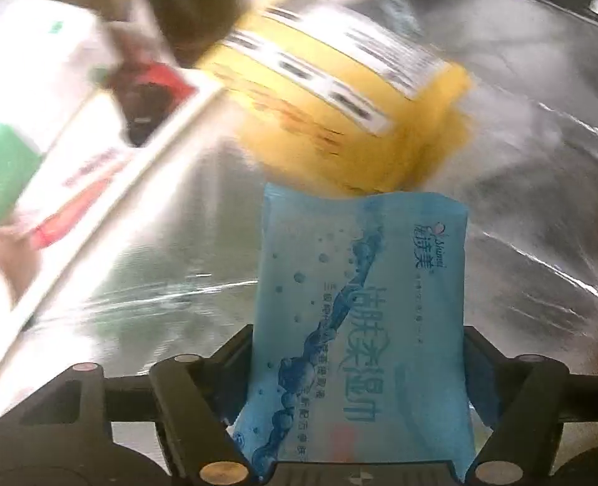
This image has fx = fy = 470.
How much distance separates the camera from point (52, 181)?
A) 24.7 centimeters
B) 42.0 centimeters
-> A
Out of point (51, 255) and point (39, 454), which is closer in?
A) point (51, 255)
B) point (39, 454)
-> B
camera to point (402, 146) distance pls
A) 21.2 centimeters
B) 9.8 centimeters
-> A
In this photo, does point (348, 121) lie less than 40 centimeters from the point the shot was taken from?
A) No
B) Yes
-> B
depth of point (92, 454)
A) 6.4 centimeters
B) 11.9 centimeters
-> A
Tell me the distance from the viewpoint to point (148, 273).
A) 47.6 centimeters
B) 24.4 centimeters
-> B
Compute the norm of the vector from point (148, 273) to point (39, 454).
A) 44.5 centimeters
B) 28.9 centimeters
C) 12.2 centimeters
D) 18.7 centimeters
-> D
